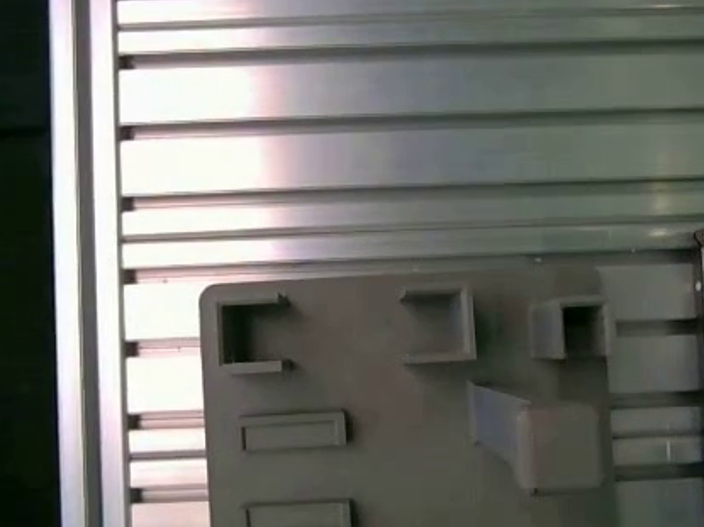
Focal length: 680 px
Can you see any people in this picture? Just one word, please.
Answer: No
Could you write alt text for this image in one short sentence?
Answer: A grey plate with raised box-like and bracket-shaped features lies on a shiny, grooved metal surface.
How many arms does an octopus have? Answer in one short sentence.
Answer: An octopus has eight arms.
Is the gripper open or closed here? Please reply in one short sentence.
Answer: No gripper fingers can be clearly made out in this photo, so I can't tell whether it is open or closed.
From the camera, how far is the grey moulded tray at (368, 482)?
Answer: 349 mm
